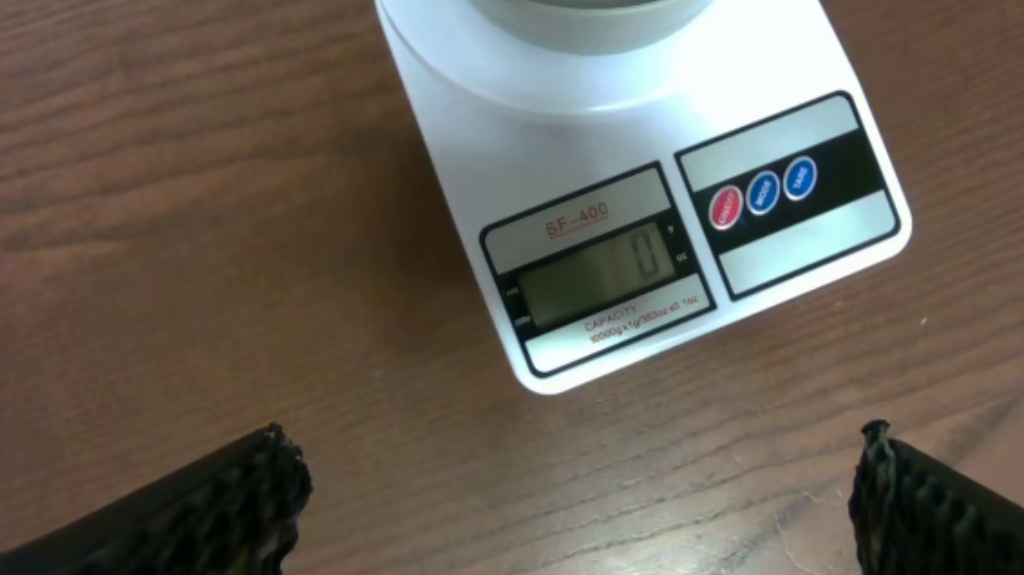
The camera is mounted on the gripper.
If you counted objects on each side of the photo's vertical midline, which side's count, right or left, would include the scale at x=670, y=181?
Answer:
right
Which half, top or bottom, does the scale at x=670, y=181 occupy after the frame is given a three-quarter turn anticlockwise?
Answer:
bottom
